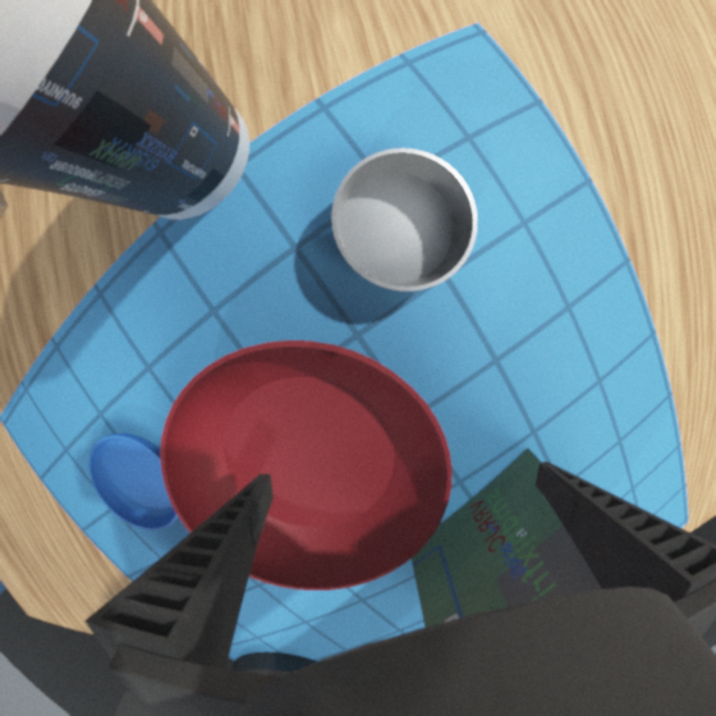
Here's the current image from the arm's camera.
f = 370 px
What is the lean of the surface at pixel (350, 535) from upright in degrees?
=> About 49°
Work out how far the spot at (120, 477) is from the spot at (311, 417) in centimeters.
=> About 12.0 cm
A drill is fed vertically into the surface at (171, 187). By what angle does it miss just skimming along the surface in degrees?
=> About 0°
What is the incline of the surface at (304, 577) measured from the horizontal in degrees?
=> About 72°
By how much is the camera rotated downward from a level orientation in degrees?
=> About 77°
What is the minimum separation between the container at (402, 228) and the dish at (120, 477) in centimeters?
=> About 12.8 cm
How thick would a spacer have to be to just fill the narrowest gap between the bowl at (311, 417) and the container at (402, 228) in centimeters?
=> About 2.4 cm
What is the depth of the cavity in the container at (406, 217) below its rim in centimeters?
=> About 2.5 cm
